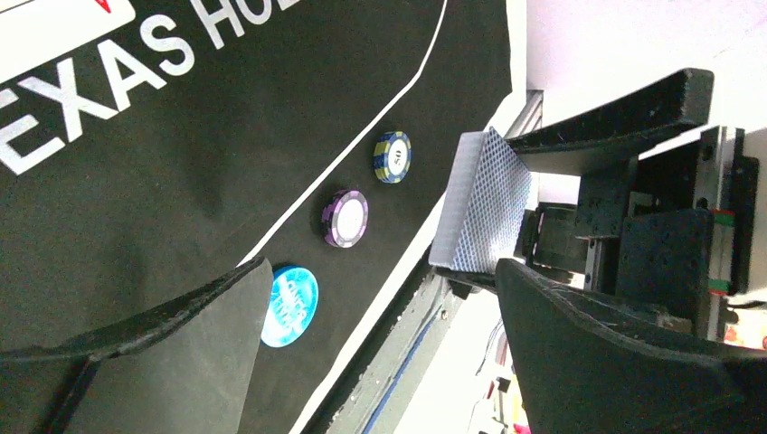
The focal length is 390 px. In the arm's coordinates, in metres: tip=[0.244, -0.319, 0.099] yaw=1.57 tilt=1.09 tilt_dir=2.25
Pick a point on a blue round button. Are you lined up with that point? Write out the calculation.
Blue round button: pixel (294, 287)
Going straight down, the gripper lands at: (230, 223)
Error right in the picture ≈ 0.036 m
Error up in the picture ≈ -0.049 m
Picture right, in the arm's axes = (cos(yaw), sin(yaw)) = (cos(1.57), sin(1.57)) = (0.001, 1.000)
Picture up, in the arm's axes = (-sin(yaw), cos(yaw)) = (-1.000, 0.001)
Move = error right × picture right + error up × picture up = 0.036 × (0.001, 1.000) + (-0.049) × (-1.000, 0.001) = (0.049, 0.036) m
Goal = tip + move = (0.244, -0.319) + (0.049, 0.036) = (0.293, -0.283) m
Distance to move = √(0.049² + 0.036²) = 0.061 m
Lined up (within 0.02 m)? 0.061 ≥ 0.02, so no
